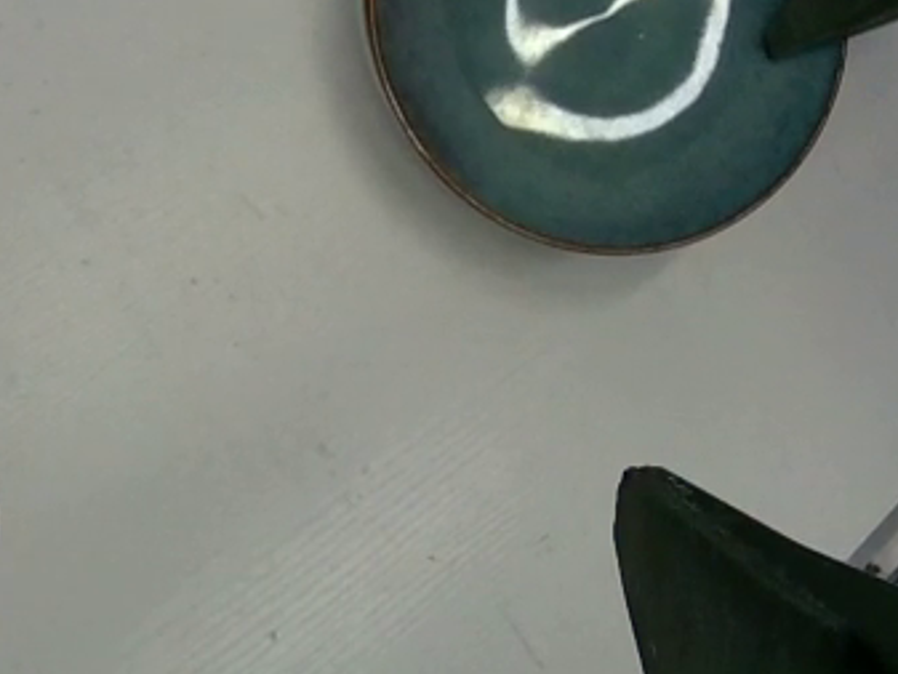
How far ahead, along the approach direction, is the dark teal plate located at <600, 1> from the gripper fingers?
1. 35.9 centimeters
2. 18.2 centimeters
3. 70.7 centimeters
1

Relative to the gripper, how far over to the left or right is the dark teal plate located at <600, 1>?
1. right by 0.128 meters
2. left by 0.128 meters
1

